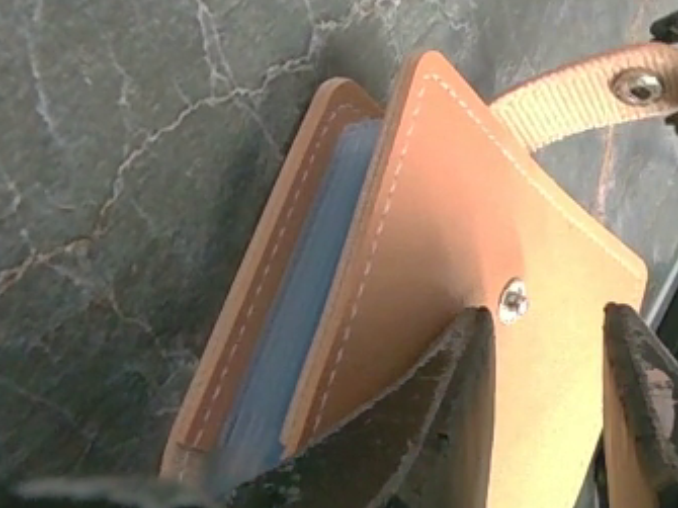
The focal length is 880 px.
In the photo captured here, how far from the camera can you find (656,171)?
28.8 centimetres

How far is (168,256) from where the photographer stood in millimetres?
120

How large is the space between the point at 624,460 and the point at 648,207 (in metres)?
0.203

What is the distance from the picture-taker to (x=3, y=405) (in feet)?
0.346

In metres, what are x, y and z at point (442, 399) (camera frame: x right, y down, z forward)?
(0.012, 0.017, 0.101)

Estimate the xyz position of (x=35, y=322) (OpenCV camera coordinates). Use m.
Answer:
(-0.032, 0.007, 0.107)

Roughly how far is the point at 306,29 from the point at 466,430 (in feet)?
0.208

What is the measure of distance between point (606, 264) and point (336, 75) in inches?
3.12

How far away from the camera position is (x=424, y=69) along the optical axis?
0.410 feet

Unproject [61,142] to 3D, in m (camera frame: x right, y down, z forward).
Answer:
(-0.029, -0.012, 0.105)

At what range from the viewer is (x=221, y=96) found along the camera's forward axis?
4.82 inches

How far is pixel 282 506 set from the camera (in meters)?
0.074

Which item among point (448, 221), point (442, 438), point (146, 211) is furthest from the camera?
point (448, 221)

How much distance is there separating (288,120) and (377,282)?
29 mm

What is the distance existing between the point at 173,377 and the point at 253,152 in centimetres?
3.2

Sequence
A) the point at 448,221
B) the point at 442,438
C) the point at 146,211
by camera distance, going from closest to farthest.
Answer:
1. the point at 442,438
2. the point at 146,211
3. the point at 448,221

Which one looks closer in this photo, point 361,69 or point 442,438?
point 442,438

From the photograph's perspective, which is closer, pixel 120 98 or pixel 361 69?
pixel 120 98

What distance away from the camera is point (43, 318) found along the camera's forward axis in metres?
0.108

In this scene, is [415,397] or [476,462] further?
[476,462]

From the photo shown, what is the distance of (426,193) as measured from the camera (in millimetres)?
130

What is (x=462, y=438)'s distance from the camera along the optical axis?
0.345 ft

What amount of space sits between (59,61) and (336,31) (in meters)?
0.048
